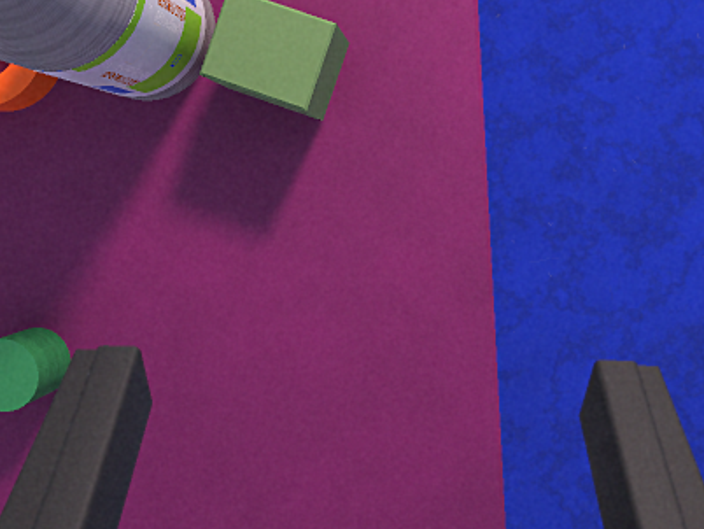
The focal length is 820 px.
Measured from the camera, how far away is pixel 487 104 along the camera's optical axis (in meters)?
1.01

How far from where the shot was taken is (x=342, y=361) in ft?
1.17

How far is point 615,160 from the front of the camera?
1.00m

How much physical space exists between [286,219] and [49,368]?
0.12m

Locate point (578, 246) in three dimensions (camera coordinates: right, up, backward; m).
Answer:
(0.281, 0.023, -1.018)

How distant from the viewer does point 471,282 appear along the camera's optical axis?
0.35m

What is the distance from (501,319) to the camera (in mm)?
1037

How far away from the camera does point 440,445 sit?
1.161 ft

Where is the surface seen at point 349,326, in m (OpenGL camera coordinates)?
(-0.001, -0.026, -0.354)

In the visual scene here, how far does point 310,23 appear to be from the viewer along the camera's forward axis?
0.30 m

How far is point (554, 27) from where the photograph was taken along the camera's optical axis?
99.7 centimetres

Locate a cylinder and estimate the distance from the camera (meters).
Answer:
(18, 368), 0.342 meters

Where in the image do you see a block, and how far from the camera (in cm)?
(275, 53), 30.4 cm
